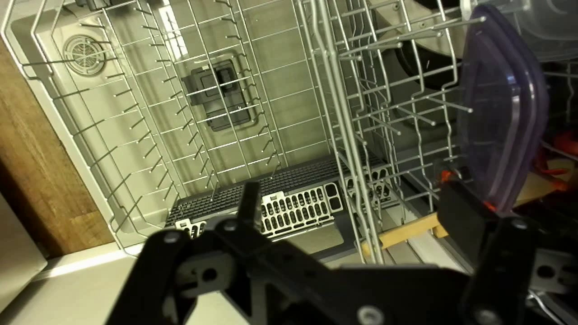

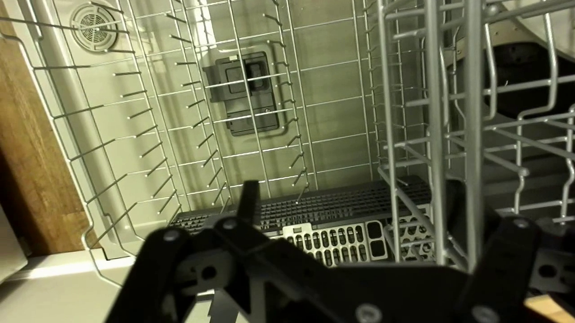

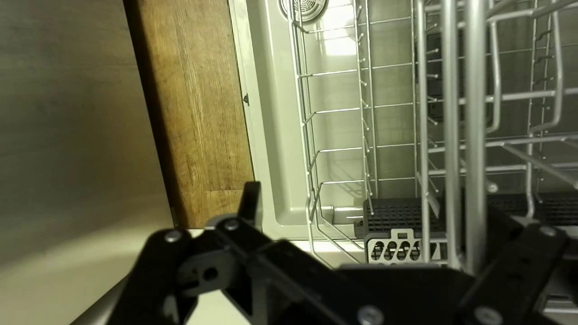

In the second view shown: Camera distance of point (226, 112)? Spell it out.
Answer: Six hundred ten millimetres.
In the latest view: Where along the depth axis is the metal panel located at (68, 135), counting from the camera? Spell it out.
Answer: Five hundred sixty-nine millimetres.
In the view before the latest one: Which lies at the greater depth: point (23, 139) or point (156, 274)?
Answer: Point (23, 139).
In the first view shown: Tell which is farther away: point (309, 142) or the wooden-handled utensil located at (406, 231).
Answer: Point (309, 142).
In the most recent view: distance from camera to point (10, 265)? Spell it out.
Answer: Four hundred sixty-seven millimetres.
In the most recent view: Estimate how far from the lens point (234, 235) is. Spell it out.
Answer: One hundred nine millimetres.
